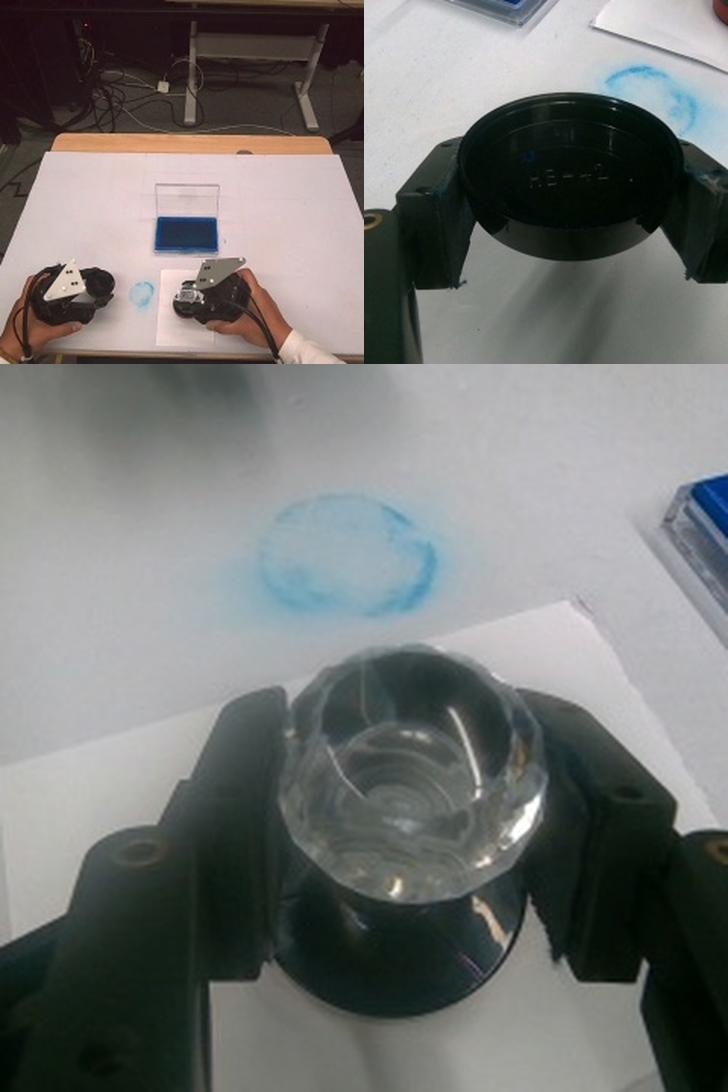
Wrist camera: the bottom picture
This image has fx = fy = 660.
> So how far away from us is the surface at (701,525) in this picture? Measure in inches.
Depth: 6.9 in.
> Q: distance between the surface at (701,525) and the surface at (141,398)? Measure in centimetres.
About 17.4 cm apart.
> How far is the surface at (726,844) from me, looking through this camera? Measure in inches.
Its depth is about 2.9 in.
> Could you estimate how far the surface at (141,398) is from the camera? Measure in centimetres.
I'd estimate 21.1 cm.
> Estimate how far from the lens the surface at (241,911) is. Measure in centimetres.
Approximately 7.8 cm.
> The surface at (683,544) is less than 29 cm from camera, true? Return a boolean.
True
